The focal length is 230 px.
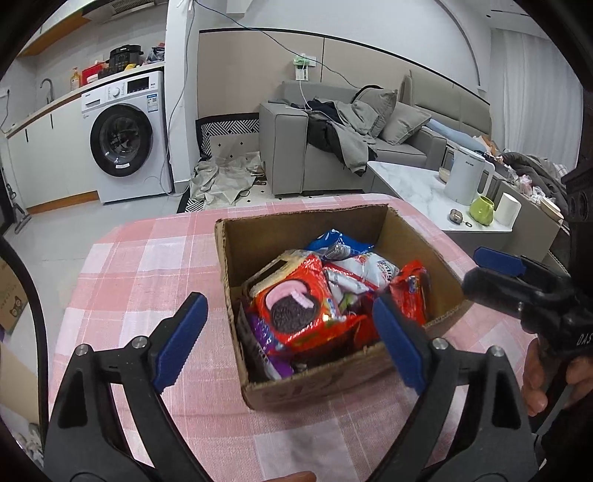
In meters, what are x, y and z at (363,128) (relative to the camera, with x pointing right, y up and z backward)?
(0.501, 0.713, -1.380)

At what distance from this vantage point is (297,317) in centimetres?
12.3

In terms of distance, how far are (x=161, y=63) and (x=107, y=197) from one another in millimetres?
950

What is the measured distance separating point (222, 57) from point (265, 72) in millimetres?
377

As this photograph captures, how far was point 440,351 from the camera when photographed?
0.062m

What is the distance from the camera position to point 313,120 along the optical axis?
1.209 metres

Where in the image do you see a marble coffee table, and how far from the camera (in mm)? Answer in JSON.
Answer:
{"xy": [411, 185], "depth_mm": 844}

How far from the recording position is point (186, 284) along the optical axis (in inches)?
10.75

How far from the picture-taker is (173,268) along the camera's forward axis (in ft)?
0.958

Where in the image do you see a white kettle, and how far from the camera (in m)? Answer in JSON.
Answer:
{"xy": [465, 172], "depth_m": 0.714}

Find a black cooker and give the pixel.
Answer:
[125, 58]

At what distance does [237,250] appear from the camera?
8.84 inches

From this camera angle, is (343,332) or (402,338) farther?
(343,332)

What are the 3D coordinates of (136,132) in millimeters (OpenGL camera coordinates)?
(-994, 650, -1133)

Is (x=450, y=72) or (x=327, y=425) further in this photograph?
(x=450, y=72)

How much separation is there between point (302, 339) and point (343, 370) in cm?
4.0

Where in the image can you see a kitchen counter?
(68, 96)

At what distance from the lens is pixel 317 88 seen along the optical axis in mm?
1576

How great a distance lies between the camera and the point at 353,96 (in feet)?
5.436

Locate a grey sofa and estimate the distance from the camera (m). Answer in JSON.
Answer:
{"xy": [297, 148], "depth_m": 1.222}

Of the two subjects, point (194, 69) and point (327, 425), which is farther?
point (194, 69)

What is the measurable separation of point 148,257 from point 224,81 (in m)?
1.751

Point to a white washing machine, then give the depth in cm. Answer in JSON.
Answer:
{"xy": [128, 135], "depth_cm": 113.3}
